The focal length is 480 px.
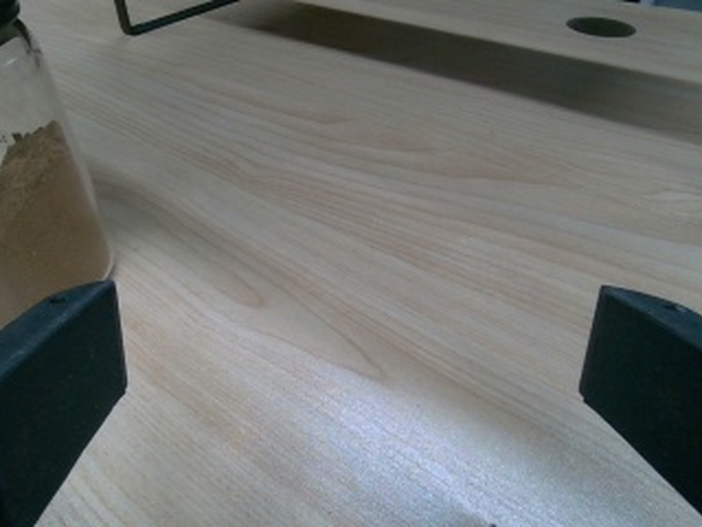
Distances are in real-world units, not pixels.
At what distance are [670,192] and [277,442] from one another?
0.666ft

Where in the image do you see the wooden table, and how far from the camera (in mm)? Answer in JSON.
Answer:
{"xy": [371, 273], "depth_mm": 182}

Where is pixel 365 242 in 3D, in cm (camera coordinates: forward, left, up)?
(19.4, -0.5, 0.8)

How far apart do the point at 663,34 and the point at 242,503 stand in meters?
0.428

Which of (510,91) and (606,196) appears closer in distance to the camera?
(606,196)

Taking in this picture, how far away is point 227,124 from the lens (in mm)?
267

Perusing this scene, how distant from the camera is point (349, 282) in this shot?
0.178 metres

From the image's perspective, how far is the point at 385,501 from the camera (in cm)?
12.1

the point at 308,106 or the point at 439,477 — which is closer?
the point at 439,477

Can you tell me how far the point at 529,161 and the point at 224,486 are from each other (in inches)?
7.88

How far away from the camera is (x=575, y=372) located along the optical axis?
0.500 ft

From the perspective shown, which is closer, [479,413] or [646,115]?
[479,413]

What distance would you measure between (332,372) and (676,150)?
214mm

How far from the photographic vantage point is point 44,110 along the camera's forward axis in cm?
13.1

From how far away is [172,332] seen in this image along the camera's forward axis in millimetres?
158

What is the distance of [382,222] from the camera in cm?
20.4

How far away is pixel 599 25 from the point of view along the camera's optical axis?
387 millimetres

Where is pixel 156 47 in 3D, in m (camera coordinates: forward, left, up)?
(0.360, 0.152, 0.169)
